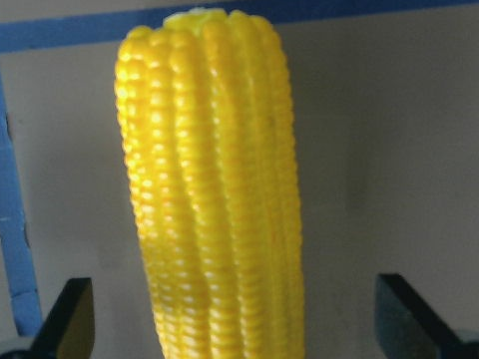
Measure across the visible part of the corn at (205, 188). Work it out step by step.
Actual size ~ 4.8 cm
Edges: (130, 197), (296, 178)
Apparent size = sqrt((296 - 130)**2 + (197 - 178)**2) = 167 px
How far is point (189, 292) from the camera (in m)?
0.128
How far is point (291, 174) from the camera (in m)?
0.133
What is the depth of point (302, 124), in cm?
16.9
